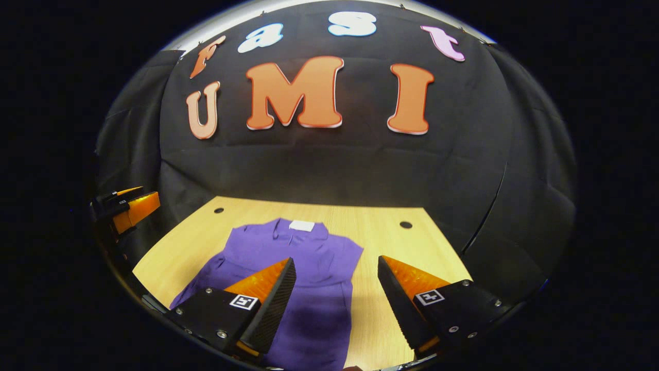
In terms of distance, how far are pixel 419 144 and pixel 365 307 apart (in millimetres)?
613

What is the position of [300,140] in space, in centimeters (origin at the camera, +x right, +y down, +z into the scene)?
(-11.0, -20.5, 57.4)

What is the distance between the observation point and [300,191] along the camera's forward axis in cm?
71.7

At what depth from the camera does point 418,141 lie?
0.532 metres

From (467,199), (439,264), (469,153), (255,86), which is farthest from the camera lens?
(467,199)

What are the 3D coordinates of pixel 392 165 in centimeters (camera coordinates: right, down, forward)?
(23.7, -10.9, 60.6)

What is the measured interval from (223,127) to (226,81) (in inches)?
9.33

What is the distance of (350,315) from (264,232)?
40.8 centimetres

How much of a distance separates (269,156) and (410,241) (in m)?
0.646

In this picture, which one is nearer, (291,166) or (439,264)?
(439,264)

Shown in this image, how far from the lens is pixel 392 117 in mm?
489

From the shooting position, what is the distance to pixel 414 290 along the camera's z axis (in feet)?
0.258

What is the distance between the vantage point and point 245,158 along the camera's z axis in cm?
63.3

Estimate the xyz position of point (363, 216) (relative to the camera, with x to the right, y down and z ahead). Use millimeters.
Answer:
(141, 123, 692)

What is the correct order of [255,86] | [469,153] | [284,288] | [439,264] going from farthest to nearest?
[469,153] > [255,86] > [439,264] > [284,288]

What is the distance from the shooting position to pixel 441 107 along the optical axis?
43.4 cm

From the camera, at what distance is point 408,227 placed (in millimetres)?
602

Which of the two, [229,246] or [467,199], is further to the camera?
[467,199]

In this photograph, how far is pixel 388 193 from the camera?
2.257 ft

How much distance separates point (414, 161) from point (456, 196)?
33.3 centimetres

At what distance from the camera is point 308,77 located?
1.386 feet

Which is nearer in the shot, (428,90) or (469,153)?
(428,90)

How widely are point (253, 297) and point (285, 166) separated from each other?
2.024ft
